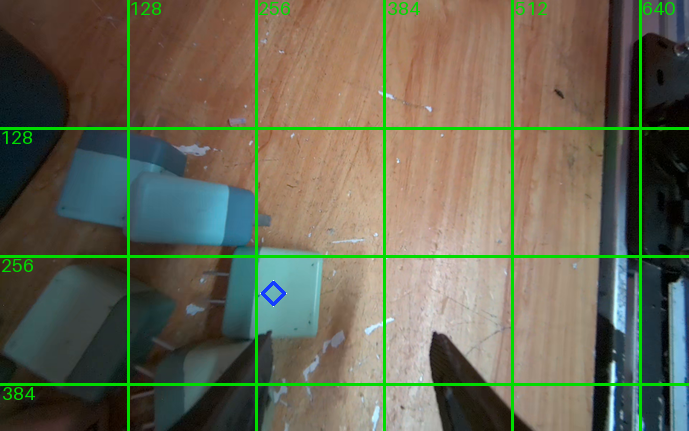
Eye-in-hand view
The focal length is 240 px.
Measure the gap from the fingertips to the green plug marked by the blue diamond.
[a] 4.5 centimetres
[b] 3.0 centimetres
[a] 4.5 centimetres
